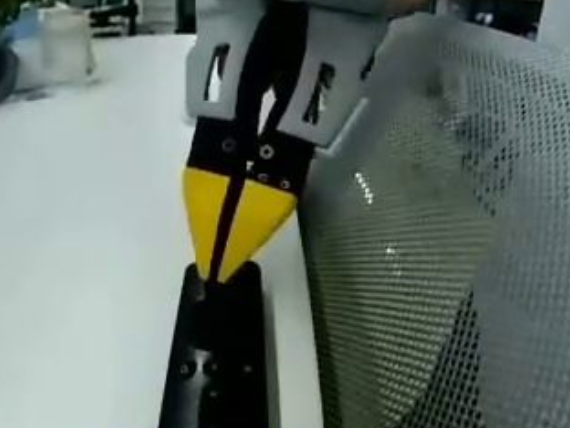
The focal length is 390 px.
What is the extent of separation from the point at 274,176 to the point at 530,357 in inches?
5.09

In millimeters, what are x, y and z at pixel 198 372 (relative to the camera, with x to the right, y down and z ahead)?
(-29, 55, 125)

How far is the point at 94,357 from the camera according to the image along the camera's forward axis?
0.141 meters

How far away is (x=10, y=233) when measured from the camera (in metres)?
0.205

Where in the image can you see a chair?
(561,328)

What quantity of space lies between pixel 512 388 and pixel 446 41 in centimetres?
20.1

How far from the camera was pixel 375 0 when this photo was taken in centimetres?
12.8

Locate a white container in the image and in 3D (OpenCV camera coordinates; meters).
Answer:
(64, 41), at (-0.343, -0.295, 0.512)

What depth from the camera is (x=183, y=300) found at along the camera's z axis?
0.516ft

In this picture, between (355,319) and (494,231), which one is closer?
(494,231)

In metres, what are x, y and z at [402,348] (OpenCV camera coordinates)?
(0.060, 0.063, 0.175)

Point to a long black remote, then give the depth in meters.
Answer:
[216,410], 0.109 meters

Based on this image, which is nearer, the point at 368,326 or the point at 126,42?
the point at 368,326

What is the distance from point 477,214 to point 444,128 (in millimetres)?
57

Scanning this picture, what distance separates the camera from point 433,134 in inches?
8.29

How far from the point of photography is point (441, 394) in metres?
0.150

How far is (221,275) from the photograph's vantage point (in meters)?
0.159

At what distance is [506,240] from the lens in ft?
0.512

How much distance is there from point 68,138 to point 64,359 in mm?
289

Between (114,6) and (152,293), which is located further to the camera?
(114,6)
